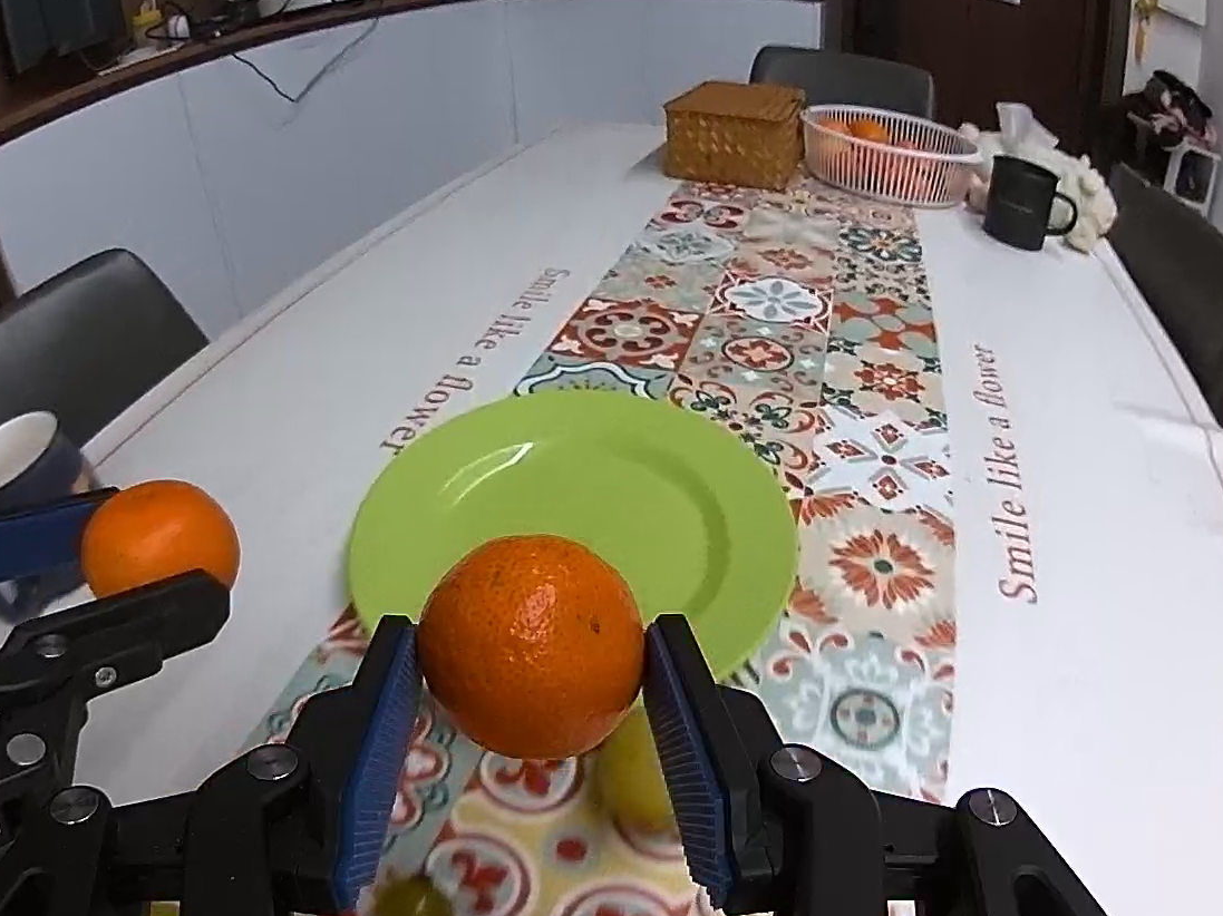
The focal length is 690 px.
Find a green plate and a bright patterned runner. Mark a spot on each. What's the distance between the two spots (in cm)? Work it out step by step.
Green plate: pixel (636, 478), depth: about 37.6 cm
Bright patterned runner: pixel (778, 318), depth: about 52.0 cm
Difference in the image plane: about 18.5 cm
Depth difference = 52.0 - 37.6 = 14.4 cm
Straight-line distance = sqrt(difference in the image plane^2 + depth difference^2) = sqrt(18.5^2 + 14.4^2) = 23.4 cm
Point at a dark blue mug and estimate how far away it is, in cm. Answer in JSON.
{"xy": [41, 473], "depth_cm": 30.9}
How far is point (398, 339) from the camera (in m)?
0.538
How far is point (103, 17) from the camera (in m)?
0.989
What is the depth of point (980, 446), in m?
0.383
